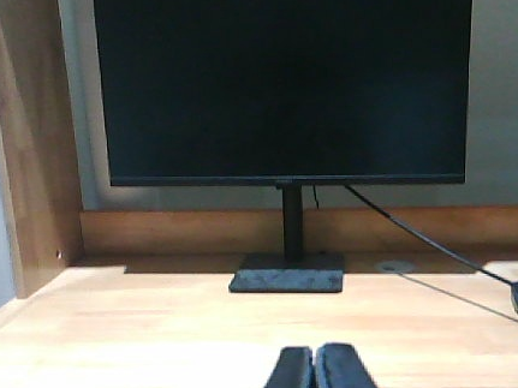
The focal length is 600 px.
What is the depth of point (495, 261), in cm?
99.9
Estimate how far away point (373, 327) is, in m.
0.756
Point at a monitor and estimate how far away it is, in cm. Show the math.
Pixel: (279, 75)
Edges: (105, 132), (466, 132)
Apparent size = 466 - 105 = 361 px
True size ≈ 52.8 cm
Distance from the camera = focal length × true size / apparent size = 600 × 52.8 / 361 = 87.8 cm
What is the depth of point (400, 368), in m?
0.654
